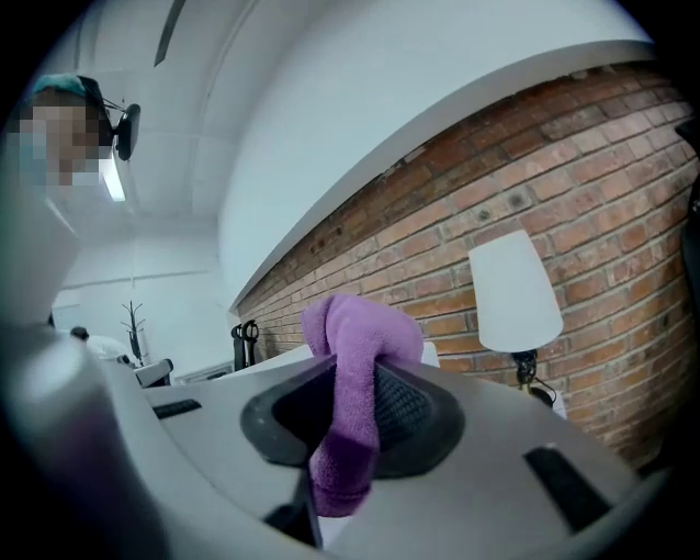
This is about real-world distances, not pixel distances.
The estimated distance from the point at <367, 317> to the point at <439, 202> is 413 millimetres.
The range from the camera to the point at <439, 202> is 373 millimetres.
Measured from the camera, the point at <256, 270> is 960 millimetres away.
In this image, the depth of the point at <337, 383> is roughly 94 millimetres.
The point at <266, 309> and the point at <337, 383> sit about 1447 millimetres from each other.
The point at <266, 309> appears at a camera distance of 1338 millimetres.
